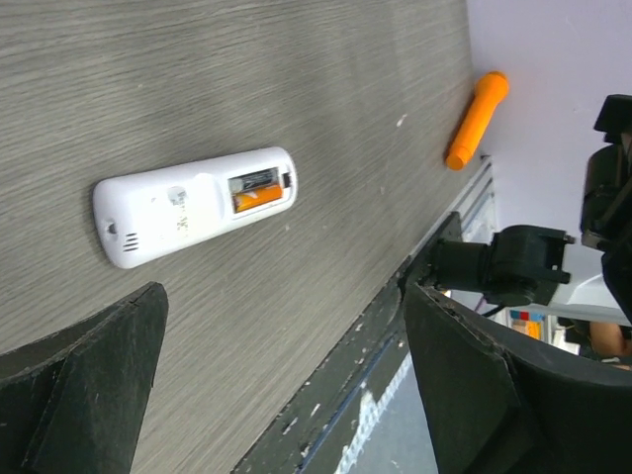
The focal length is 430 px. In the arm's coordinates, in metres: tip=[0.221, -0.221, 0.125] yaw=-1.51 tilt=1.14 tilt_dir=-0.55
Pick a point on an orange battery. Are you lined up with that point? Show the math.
Orange battery: at (257, 197)
Where the gripper would land if lowered straight down: (128, 269)
Offset right in the image ≈ 0.083 m
Offset up in the image ≈ 0.040 m
Image right, in the arm's axes = (cos(yaw), sin(yaw)) = (cos(-1.51), sin(-1.51)) = (0.061, -0.998)
Image up, in the arm's axes = (-sin(yaw), cos(yaw)) = (0.998, 0.061)
Move = offset right × image right + offset up × image up = 0.083 × (0.061, -0.998) + 0.040 × (0.998, 0.061) = (0.045, -0.080) m
New position = tip + move = (0.221, -0.221) + (0.045, -0.080) = (0.266, -0.301) m
Length of the move = √(0.045² + (-0.080)²) = 0.092 m
Lined up (within 0.02 m)? 0.092 ≥ 0.02, so no
